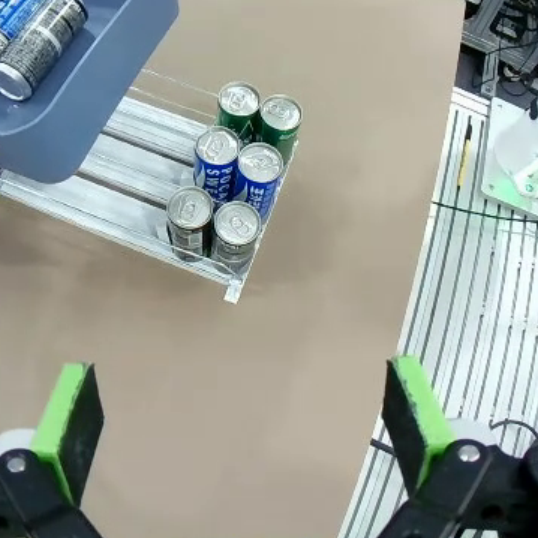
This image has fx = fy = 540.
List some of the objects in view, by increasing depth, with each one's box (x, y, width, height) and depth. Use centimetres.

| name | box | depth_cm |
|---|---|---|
| blue soda can | [232, 142, 53, 78] | 60.0 |
| blue soda can | [193, 126, 47, 79] | 60.7 |

